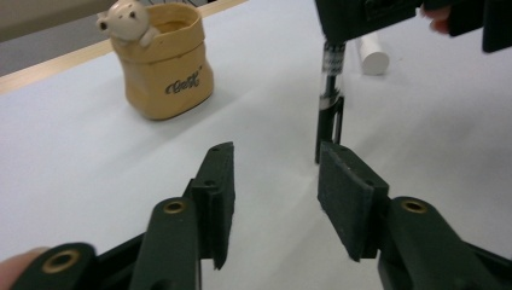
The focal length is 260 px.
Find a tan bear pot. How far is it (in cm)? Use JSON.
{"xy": [164, 57], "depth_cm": 20.5}
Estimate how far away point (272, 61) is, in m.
0.31
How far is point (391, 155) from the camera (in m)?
0.21
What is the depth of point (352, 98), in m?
0.26
